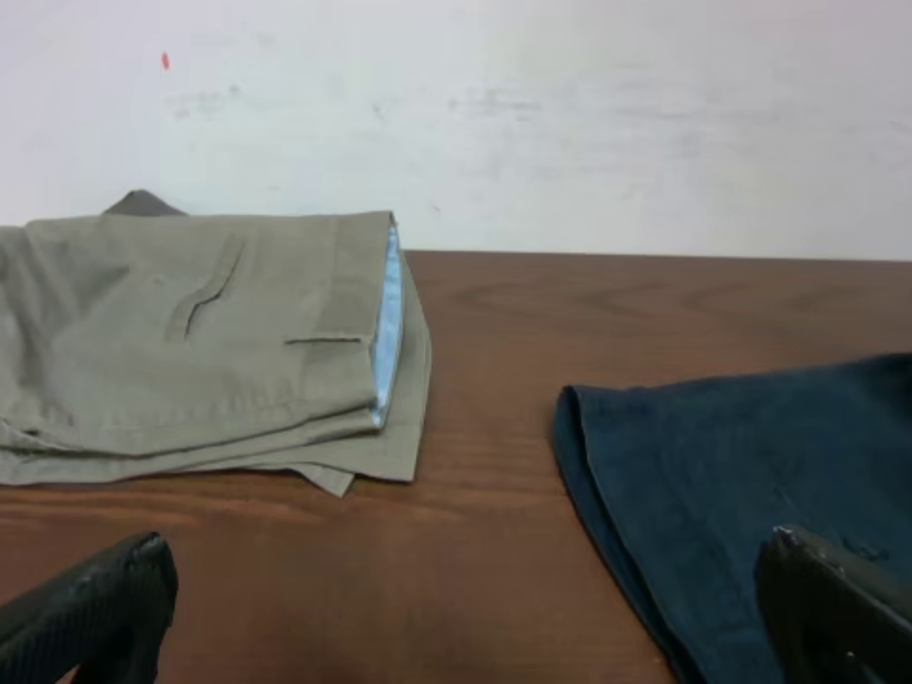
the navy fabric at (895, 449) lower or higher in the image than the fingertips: higher
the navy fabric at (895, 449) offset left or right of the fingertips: right by 0.253 m
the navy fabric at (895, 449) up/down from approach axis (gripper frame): down by 0.144 m
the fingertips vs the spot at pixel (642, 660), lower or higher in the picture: higher
